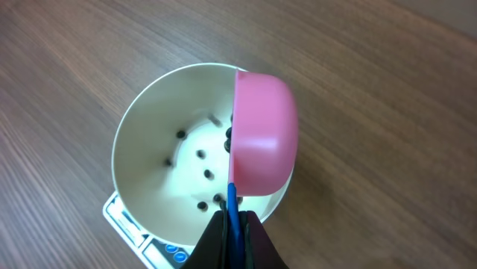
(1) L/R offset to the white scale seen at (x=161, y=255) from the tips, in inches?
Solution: 3.4in to the left, more or less.
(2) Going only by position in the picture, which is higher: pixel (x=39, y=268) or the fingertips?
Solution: The fingertips are higher in the picture.
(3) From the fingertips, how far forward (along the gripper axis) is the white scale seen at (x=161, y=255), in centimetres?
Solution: The white scale seen at (x=161, y=255) is 12.0cm ahead.
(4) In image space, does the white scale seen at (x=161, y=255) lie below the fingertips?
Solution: Yes.
